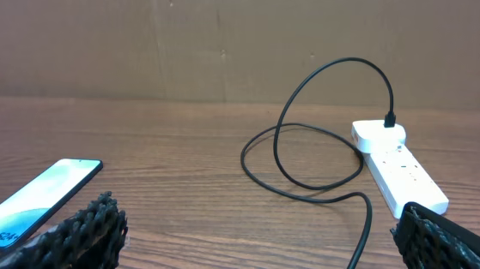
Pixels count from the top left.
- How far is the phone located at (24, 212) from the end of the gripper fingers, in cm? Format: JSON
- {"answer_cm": 39.0}
